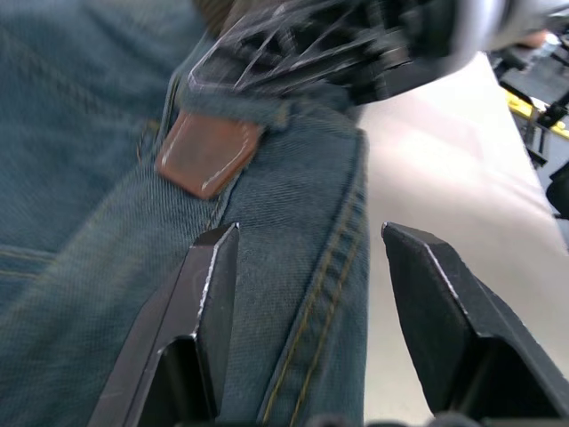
Input: I'm trying to figure out if point column 46, row 340 or point column 328, row 66 is closer to the camera. Which? Tell me briefly.
Output: The closer one is point column 46, row 340.
Input: What is the depth value of point column 98, row 237 (millimetres)? Tell me briefly.
Output: Estimated at 120 millimetres.
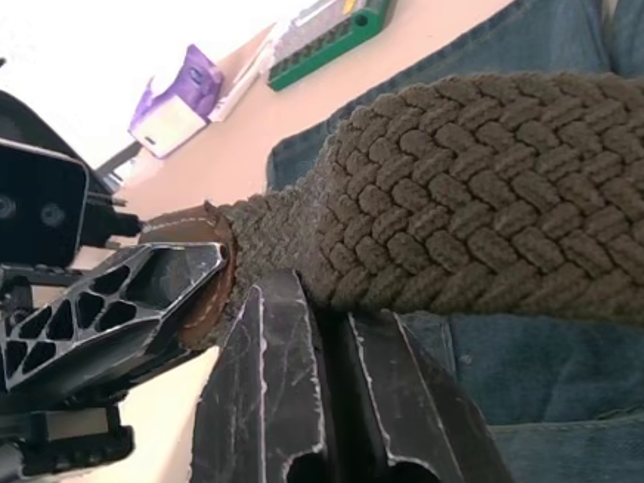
Input: I'm trying to figure out if point column 347, row 238 or point column 253, row 426 is closer to the camera. Which? Tell me briefly.
Output: The closer one is point column 253, row 426.
Input: What is the depth value of point column 548, row 201 (millimetres)? Tell me briefly.
Output: Estimated at 75 millimetres.
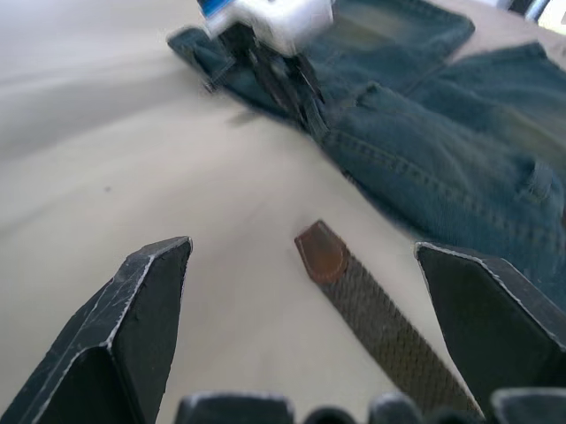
Input: What is the depth value of point column 130, row 305 (millimetres)? Tell me briefly.
Output: Estimated at 64 millimetres.
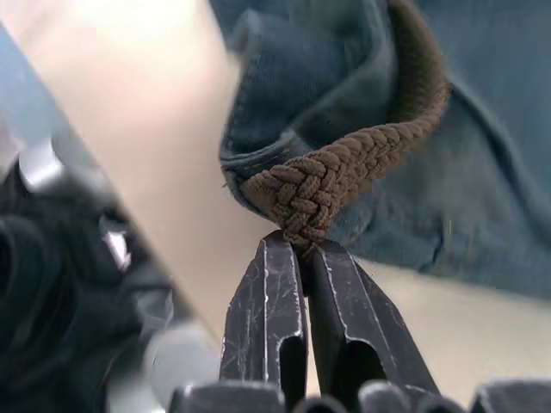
Input: What is the depth value of point column 95, row 17 (millimetres)? Tell me briefly.
Output: Estimated at 234 millimetres.
